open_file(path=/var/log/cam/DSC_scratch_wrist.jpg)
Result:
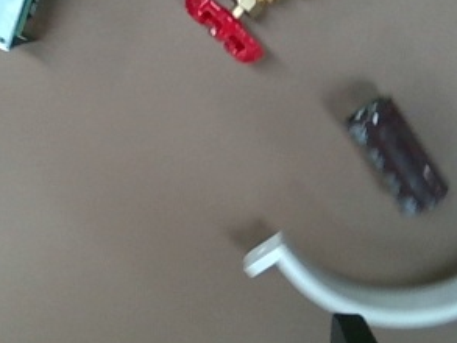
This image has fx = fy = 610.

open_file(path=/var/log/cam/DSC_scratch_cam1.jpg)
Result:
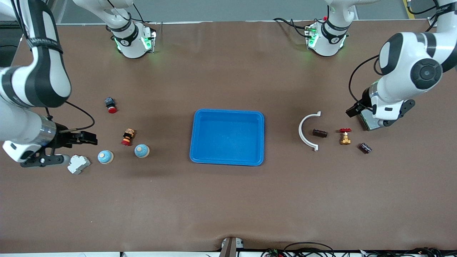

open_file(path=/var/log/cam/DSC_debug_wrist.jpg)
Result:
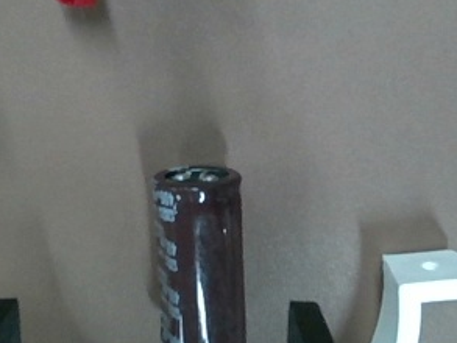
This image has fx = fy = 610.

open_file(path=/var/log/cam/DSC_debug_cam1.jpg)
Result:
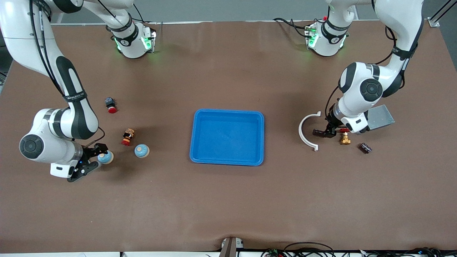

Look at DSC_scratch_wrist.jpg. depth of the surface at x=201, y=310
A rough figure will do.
Roughly 16 inches.
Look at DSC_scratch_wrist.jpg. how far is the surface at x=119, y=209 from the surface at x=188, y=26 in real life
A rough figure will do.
Roughly 5 inches.
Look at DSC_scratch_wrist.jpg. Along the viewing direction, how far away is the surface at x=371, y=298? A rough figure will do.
Roughly 15 inches.
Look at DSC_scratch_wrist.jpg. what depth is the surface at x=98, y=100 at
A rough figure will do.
Roughly 15 inches.
